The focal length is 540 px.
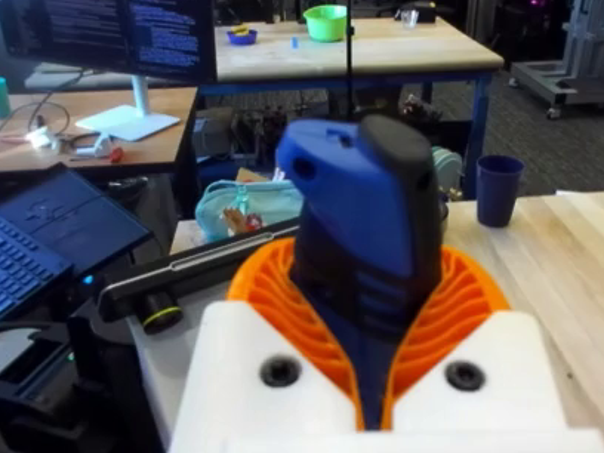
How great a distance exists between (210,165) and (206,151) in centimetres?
15.5

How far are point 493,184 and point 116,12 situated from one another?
3.685 feet

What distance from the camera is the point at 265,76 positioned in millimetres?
2157

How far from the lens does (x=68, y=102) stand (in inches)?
73.62

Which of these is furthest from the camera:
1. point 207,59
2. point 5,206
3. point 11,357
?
point 207,59

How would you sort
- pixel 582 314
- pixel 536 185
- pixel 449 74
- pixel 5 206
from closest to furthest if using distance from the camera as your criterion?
pixel 582 314 → pixel 5 206 → pixel 449 74 → pixel 536 185

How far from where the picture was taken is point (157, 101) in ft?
6.13

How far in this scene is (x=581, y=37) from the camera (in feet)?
12.84

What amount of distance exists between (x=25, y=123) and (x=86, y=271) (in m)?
1.06

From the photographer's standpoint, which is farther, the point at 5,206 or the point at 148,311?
the point at 5,206

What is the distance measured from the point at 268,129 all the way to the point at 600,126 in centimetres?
232.3

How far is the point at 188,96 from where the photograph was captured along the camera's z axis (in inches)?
75.22

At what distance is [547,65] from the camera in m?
4.31

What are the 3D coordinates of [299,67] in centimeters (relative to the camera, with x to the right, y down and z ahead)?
(-0.6, -63.5, 217.6)

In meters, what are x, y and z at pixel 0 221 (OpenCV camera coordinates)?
(-0.500, -0.008, 0.960)

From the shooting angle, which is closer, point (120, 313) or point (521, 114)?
point (120, 313)

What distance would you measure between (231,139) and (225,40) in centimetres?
59.0

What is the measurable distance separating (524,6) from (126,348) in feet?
17.04

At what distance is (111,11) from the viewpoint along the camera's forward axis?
147.8 cm

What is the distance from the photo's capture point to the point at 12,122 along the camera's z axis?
174.0 centimetres

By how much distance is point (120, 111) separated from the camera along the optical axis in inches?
69.48

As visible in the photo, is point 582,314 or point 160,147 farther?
point 160,147

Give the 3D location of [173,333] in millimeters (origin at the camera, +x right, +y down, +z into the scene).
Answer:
(-62, 52, 270)
